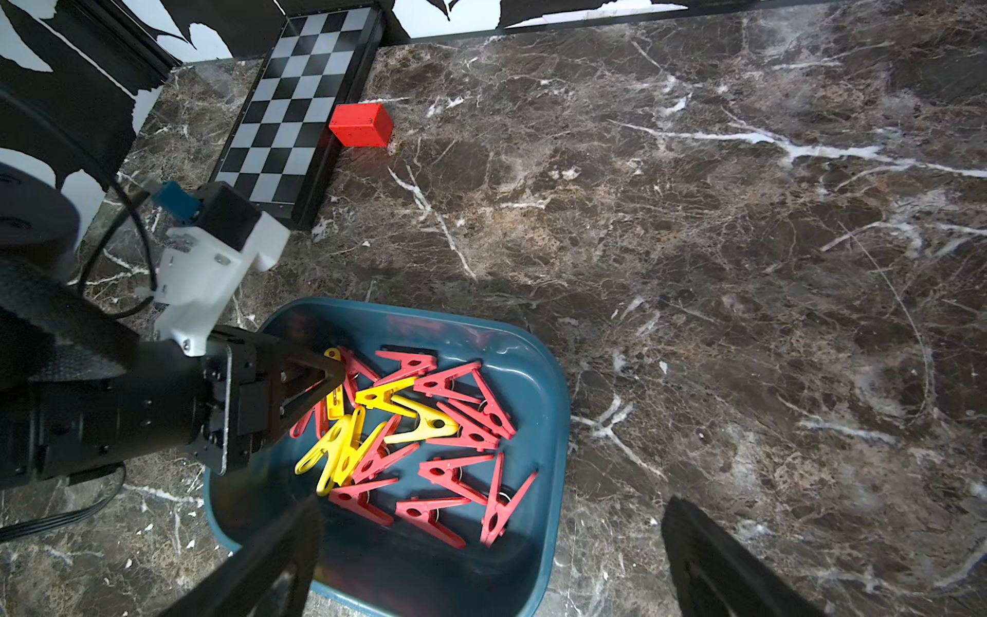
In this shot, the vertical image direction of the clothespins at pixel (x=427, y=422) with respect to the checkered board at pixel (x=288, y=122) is down.
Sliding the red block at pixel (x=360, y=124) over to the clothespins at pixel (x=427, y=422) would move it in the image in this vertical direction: down.
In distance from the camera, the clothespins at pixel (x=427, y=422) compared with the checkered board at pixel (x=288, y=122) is closer.
